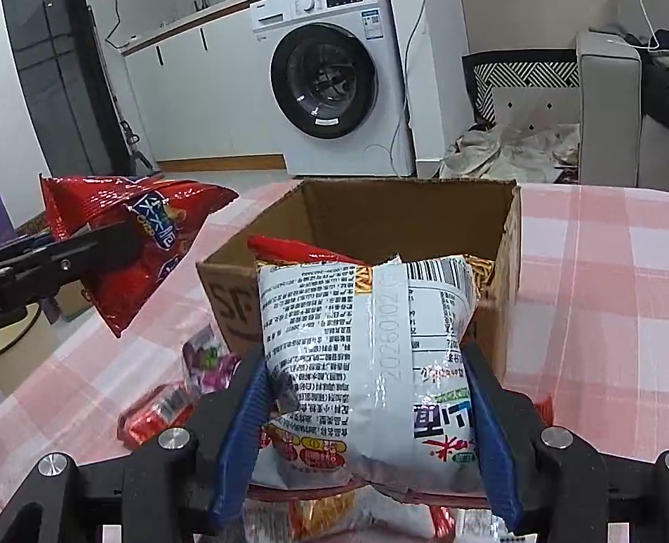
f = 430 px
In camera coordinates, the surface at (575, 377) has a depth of 29.7 centimetres.
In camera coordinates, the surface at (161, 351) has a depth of 43.2 centimetres.
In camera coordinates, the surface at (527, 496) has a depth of 6.4 centimetres.
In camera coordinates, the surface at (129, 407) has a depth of 36.3 centimetres.
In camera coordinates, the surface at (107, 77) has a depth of 247.5 centimetres.
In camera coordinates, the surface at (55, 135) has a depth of 233.6 centimetres.
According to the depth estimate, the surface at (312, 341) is 11.7 centimetres from the camera.
